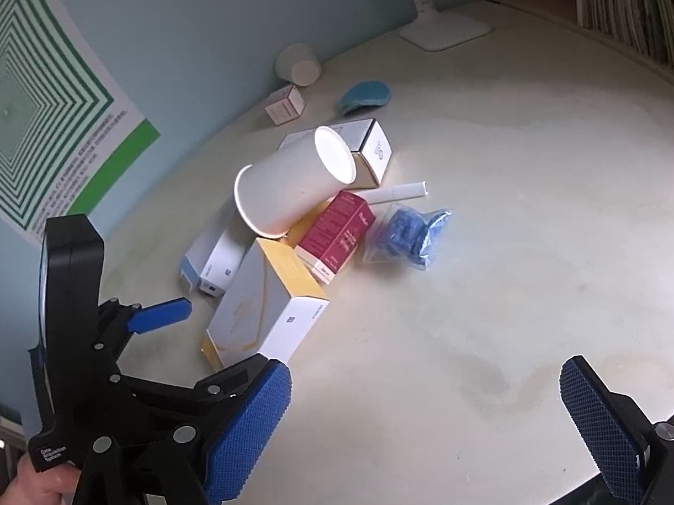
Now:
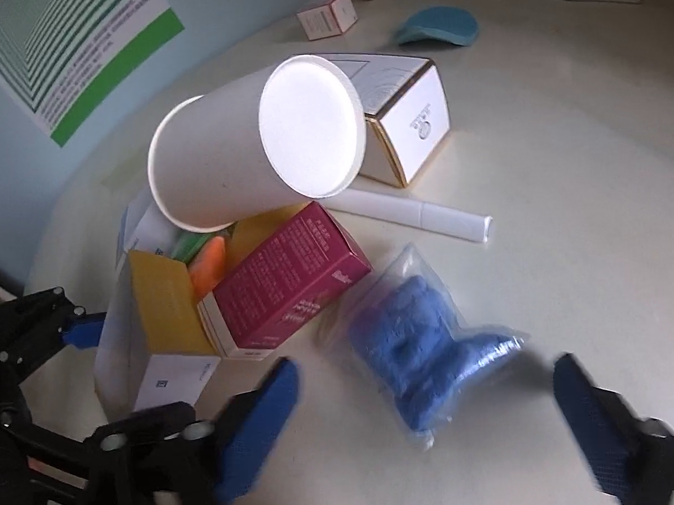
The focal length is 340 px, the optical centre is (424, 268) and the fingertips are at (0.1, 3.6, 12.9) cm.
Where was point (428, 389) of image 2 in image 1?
[420, 240]
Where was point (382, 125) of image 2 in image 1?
[362, 154]
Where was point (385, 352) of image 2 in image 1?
[397, 236]
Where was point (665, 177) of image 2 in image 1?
[519, 134]
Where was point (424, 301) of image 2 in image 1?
[407, 212]
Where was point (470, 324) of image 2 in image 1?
[429, 212]
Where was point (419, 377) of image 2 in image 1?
[414, 239]
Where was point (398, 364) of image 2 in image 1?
[404, 239]
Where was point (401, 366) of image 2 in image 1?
[405, 239]
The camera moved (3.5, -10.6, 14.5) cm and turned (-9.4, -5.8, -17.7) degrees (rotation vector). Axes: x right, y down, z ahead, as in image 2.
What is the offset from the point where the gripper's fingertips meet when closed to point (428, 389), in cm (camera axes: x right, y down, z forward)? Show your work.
Match in image 1: (420, 240)
Lens distortion: small
Without the rotation = (420, 240) rotated by (9.4, 5.8, 17.7) degrees = (472, 189)
Disparity in y = 189 - 389 = -200 px
Pixels from centre = 189 - 268 = -79 px
Depth = (focal length * move down - pixels from centre * move ahead) / disparity = (340 * (-10.6) - (-79) * 14.5) / (-200) = (-3604 - (-1145.5)) / (-200) = -2458.5 / (-200) = 12.3 cm
Right of the camera: about 0.1 cm
Down from the camera: about 4.6 cm
From the fingertips = (right, down, depth) - fingertips = (0.1, 4.6, 12.3) - (0.1, 3.6, 12.9) = (0.0, 1.0, -0.6) cm
Would the fingertips close on that exact spot? yes
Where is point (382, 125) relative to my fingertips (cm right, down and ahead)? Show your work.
Match in image 1: (362, 154)
Lens distortion: small
Without the rotation = (362, 154) rotated by (9.4, 5.8, 17.7) degrees = (442, 80)
Disparity in x = 442 - 382 = 60 px
Pixels from centre = 442 - 424 = 18 px
Depth = (focal length * move right - pixels from centre * move ahead) / disparity = (340 * 3.5 - 18 * 14.5) / 60 = (1190 - 261) / 60 = 929 / 60 = 15.5 cm
Right of the camera: about -2.1 cm
Down from the camera: about -7.0 cm
From the fingertips = (right, down, depth) - fingertips = (-2.1, -7.0, 15.5) - (0.1, 3.6, 12.9) = (-2.2, -10.6, 2.6) cm
Would the fingertips close on that exact spot? no
